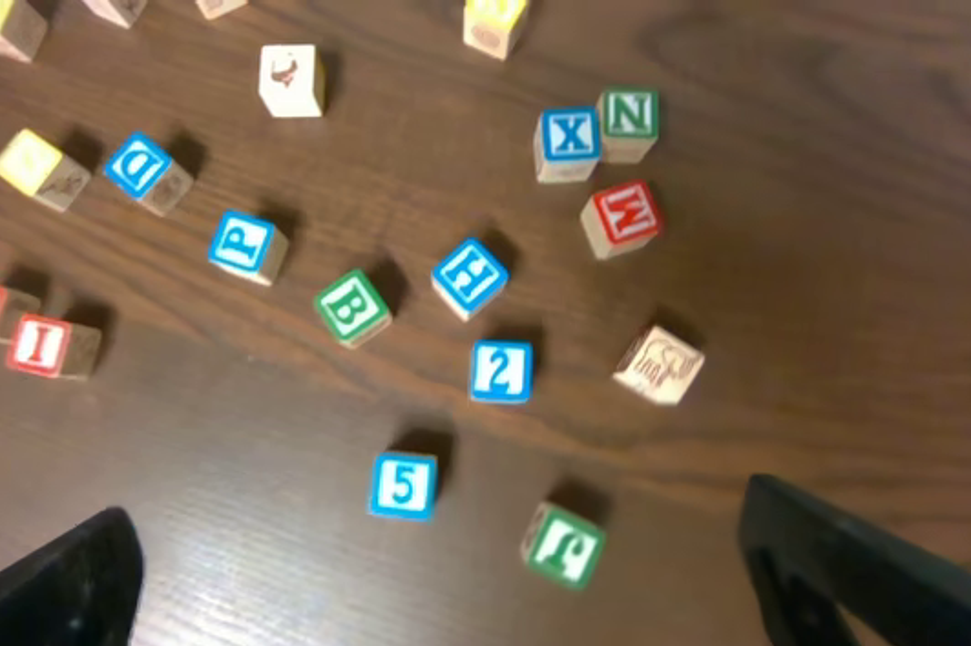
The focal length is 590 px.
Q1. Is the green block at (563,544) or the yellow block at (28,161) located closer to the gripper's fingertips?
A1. The green block

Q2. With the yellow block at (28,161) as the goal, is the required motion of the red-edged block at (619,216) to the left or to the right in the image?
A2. Left

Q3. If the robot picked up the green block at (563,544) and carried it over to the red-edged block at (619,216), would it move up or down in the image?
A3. Up

